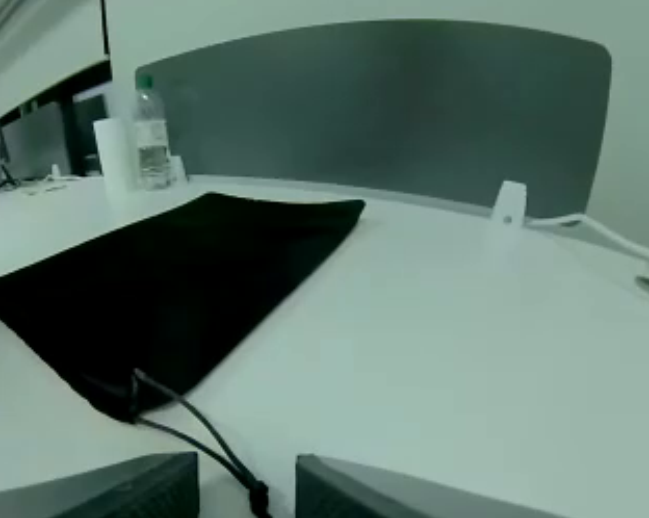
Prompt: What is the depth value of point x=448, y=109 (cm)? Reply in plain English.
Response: Point x=448, y=109 lies at roughly 41.5cm from the camera.

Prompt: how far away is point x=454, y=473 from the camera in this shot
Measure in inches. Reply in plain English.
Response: In camera coordinates, point x=454, y=473 has a depth of 4.5in.

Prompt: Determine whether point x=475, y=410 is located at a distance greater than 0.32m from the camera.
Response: No

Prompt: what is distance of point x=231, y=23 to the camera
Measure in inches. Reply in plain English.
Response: The range from the camera to point x=231, y=23 is 28.4in.

